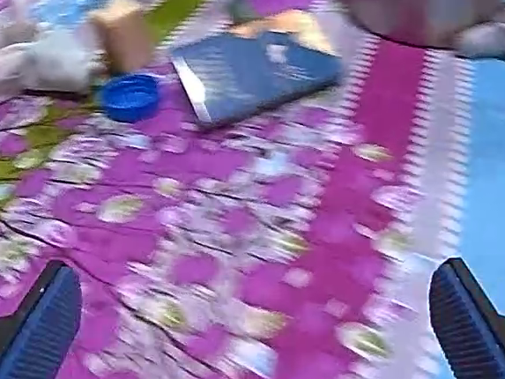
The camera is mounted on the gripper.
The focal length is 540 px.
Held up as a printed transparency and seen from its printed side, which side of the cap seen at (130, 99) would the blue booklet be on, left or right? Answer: Right.
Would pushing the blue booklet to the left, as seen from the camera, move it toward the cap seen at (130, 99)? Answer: Yes.
